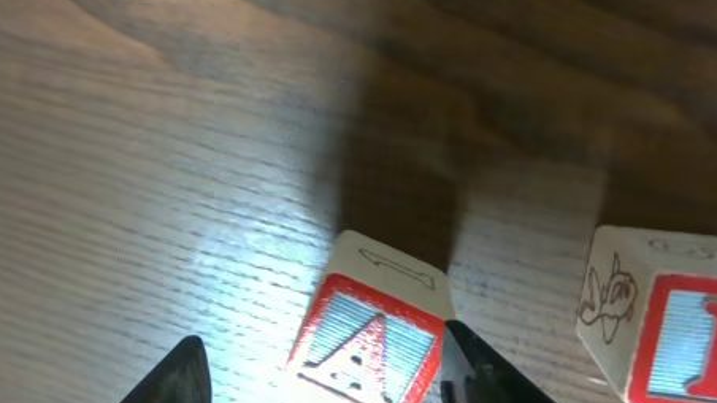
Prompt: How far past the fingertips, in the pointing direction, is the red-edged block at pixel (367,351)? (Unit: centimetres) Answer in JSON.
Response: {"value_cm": 1.2}

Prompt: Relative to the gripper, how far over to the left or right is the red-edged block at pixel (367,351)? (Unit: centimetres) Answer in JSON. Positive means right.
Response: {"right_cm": 1.2}

